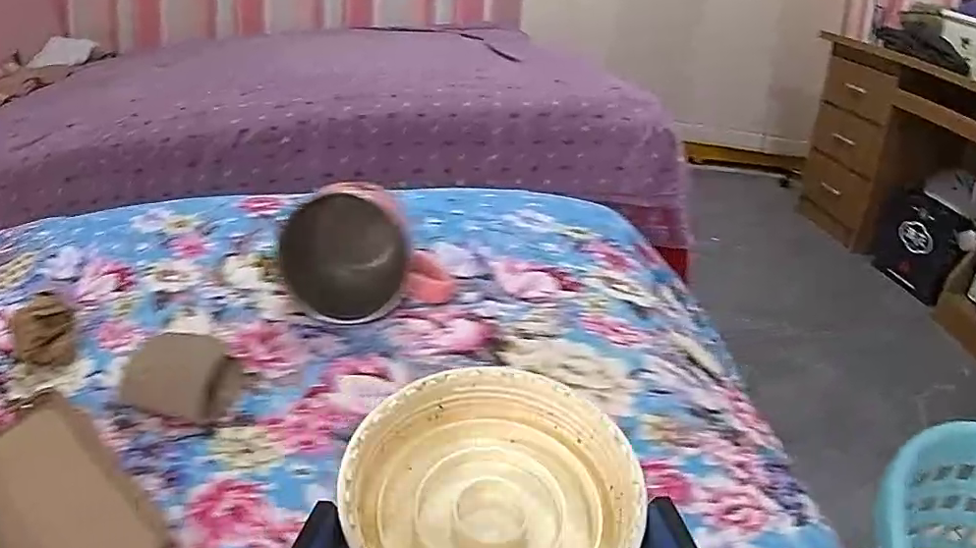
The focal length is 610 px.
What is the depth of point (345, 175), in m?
0.973
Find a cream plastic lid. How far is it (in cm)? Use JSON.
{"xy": [491, 515], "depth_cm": 11.9}
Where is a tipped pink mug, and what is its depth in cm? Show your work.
Pixel: (349, 258)
Edge pixels: (310, 200), (391, 311)
Size in pixels = √((391 - 310)² + (311 - 200)²) = 137 px
Real size ≈ 7.8 cm
Depth = focal length · real size / size in pixels = 610 · 7.8 / 137 = 34.7 cm
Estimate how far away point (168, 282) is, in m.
0.361
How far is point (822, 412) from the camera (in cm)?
111.2
